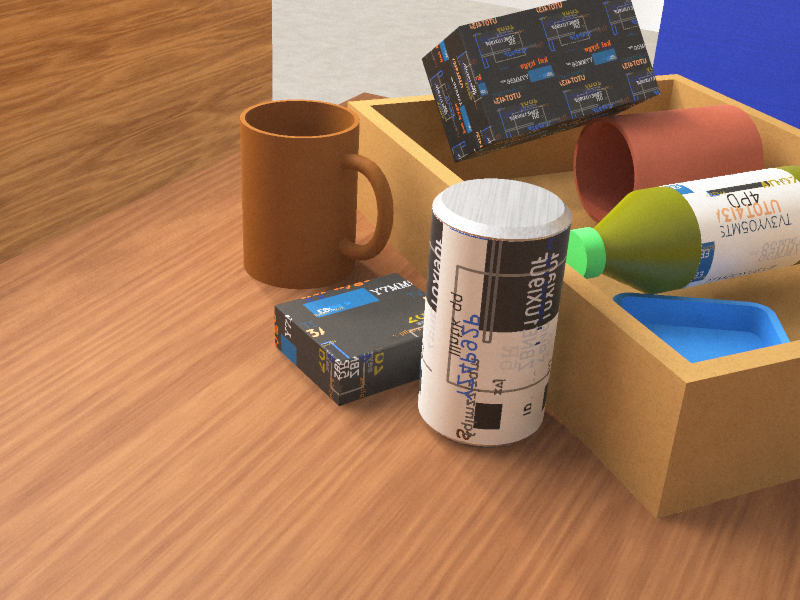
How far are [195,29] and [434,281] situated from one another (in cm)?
56.9

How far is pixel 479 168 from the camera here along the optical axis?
2.673 ft

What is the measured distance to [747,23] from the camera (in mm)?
2431

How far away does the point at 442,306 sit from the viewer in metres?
0.485

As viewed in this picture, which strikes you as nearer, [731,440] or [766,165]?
[731,440]

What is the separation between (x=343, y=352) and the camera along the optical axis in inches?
21.02

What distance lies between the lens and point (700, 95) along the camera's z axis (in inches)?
32.54

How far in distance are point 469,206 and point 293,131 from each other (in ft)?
0.774

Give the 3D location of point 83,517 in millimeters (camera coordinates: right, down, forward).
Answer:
(-141, 97, 454)

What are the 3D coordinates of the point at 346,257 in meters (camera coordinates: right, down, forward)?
(-0.035, -0.028, 0.662)

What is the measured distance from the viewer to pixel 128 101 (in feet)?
2.959

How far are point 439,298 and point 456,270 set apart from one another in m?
0.021

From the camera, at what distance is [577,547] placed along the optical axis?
1.487 ft

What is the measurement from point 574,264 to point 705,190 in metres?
0.093

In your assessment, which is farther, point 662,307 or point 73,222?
point 73,222

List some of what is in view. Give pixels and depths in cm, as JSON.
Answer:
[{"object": "box", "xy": [538, 73], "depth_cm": 67.3}, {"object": "bottle", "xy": [695, 232], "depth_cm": 59.3}]

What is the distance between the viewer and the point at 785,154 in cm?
75.2
